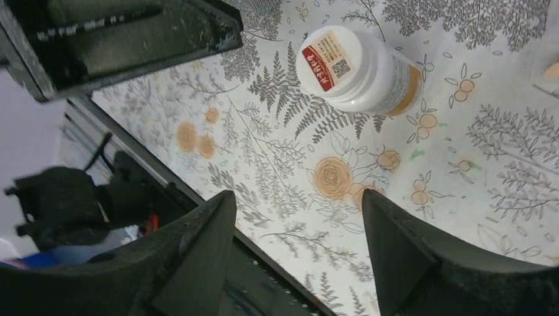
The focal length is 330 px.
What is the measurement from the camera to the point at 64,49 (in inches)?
5.60

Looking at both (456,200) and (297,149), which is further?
(297,149)

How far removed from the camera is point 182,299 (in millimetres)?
86

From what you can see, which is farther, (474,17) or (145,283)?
(474,17)

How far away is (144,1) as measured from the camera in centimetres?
14.2

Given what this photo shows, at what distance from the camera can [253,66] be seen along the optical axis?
35.8 centimetres

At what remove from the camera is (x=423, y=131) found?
0.25 meters

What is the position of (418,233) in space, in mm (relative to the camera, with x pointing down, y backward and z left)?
(21, -90, -39)

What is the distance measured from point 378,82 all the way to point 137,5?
0.408 ft

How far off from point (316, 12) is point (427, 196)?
0.19 m

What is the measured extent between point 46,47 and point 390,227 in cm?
14.8

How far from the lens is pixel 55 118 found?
0.65 meters

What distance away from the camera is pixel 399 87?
21.1 centimetres

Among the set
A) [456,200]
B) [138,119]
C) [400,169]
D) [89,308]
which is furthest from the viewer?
[138,119]

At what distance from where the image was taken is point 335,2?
295 millimetres

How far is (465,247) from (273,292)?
1.002 feet

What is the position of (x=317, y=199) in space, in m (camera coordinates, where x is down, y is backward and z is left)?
(0.040, -0.317, -0.037)

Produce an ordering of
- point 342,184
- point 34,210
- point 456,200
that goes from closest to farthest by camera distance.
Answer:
point 456,200 < point 342,184 < point 34,210

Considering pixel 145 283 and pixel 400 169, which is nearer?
pixel 145 283

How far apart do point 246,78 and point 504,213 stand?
27.2 centimetres

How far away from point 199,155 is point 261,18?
180 mm

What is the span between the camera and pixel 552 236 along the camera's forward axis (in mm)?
206

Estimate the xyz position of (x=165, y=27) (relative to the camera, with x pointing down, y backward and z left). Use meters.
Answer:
(-0.057, -0.147, 0.050)
